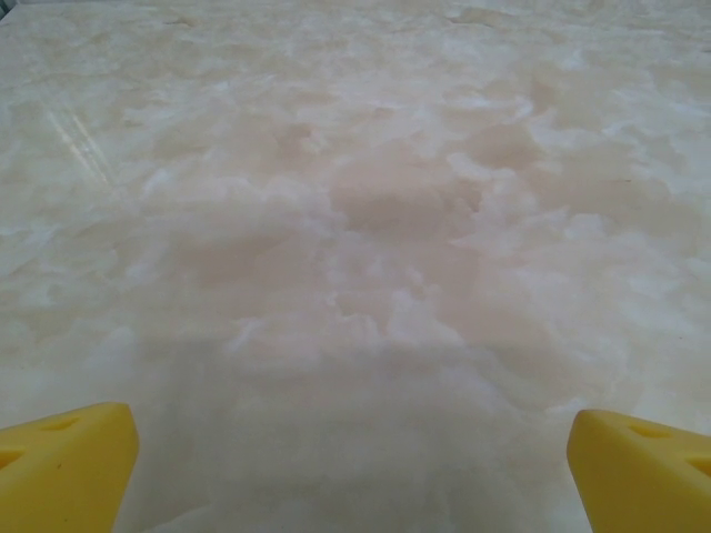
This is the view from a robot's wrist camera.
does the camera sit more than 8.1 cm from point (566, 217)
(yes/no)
Yes.
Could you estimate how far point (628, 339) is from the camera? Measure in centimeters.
15.9 cm or so.
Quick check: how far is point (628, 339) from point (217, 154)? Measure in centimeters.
Straight line: 20.6 cm.
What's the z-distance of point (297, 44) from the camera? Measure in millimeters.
297 mm, roughly.
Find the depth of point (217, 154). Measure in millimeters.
Roughly 231 mm.
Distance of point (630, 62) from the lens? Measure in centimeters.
Around 26.7 cm.
